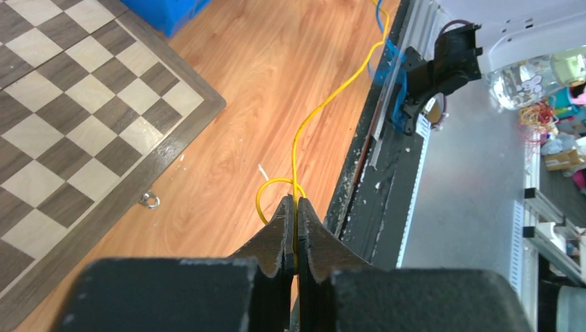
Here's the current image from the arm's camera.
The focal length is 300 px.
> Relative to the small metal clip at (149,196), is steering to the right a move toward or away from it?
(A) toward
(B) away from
(B)
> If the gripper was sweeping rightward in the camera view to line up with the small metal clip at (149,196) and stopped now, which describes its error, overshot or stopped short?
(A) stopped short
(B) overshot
(B)
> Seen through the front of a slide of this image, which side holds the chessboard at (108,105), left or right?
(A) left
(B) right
(A)
